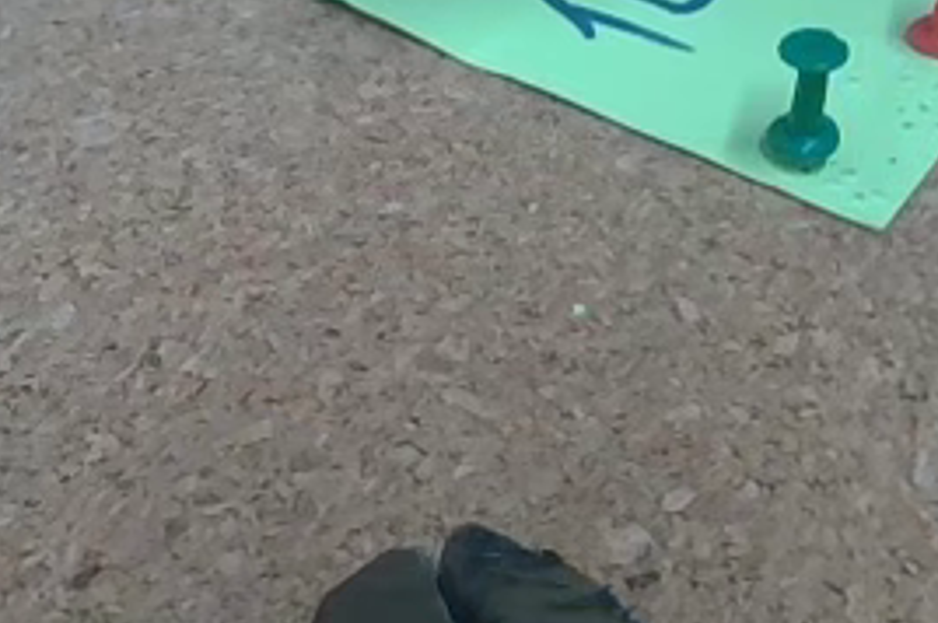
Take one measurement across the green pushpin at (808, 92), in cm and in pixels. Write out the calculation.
Real size ~ 1.5 cm
Endpoints: (795, 168), (820, 31)
Size in pixels = sqrt((820 - 795)**2 + (168 - 31)**2) = 139 px
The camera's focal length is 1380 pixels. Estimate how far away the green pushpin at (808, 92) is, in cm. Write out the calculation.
Distance = focal length * real size / size in pixels = 1380 * 1.5 / 139 = 14.9 cm
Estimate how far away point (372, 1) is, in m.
0.169
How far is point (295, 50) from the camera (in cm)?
16.3
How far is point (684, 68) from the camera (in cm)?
16.2
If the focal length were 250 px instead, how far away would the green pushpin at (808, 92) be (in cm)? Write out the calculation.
Distance = focal length * real size / size in pixels = 250 * 1.5 / 139 = 2.7 cm
